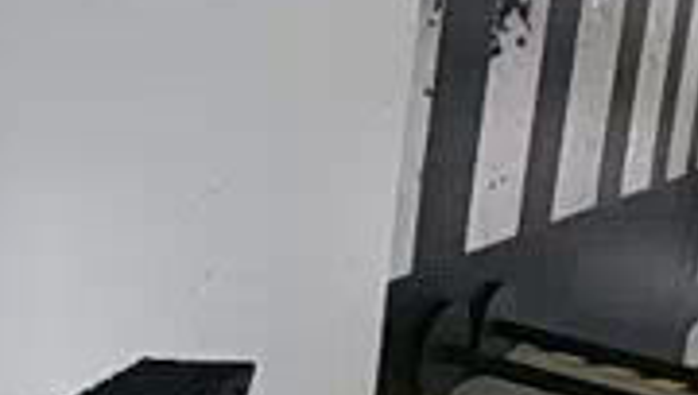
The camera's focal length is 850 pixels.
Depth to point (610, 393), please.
About 7.4ft from the camera.
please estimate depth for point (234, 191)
I'd say 1.8ft.
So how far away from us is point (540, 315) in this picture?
About 11.0ft from the camera.
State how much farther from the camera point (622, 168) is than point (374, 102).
Roughly 10.7ft.
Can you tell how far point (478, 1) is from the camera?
About 7.9ft from the camera.
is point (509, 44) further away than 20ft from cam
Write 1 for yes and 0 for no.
0
